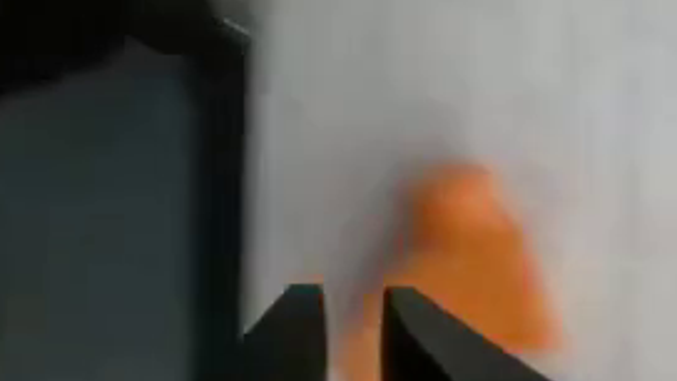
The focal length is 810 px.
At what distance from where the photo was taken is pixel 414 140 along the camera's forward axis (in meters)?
0.261

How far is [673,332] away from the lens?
26.1cm

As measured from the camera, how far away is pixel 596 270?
261 millimetres

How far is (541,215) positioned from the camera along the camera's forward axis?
0.855ft

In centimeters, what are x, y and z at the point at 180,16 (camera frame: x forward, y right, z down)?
(21.5, -4.3, -4.7)

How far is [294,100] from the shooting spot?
263mm

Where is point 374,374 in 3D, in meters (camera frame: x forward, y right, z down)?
(0.266, 0.011, 0.060)

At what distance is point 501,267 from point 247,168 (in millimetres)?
87

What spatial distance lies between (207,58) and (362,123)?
53 millimetres

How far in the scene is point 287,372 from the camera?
75 mm

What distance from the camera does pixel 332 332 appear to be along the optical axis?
0.881 ft

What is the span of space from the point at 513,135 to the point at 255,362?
19.6 cm

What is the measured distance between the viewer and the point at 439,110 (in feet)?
0.854

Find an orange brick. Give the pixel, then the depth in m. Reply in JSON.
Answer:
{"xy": [466, 275], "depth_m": 0.237}

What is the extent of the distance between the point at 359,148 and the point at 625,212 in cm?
8.5
